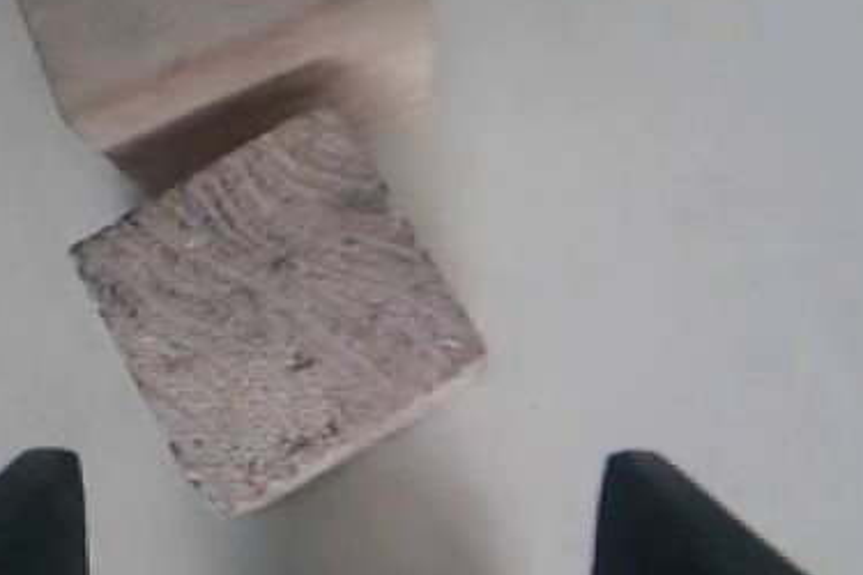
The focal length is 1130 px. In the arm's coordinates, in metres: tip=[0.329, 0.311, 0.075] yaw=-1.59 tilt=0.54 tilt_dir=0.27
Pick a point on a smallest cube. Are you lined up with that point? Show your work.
Smallest cube: pixel (286, 325)
Spot straight below the gripper: (407, 467)
Offset right in the image ~ -0.014 m
Offset up in the image ~ 0.024 m
Image right, in the arm's axes = (cos(yaw), sin(yaw)) = (cos(-1.59), sin(-1.59)) = (-0.019, -1.000)
Image up, in the arm's axes = (-sin(yaw), cos(yaw)) = (1.000, -0.019)
Move = offset right * image right + offset up * image up = -0.014 * (-0.019, -1.000) + 0.024 * (1.000, -0.019) = (0.024, 0.014) m
Target = tip + move = (0.329, 0.311) + (0.024, 0.014) = (0.353, 0.325) m
Length of the move = sqrt(0.024**2 + 0.014**2) = 0.028 m
Lined up (within 0.02 m)? 0.028 >= 0.02, so no
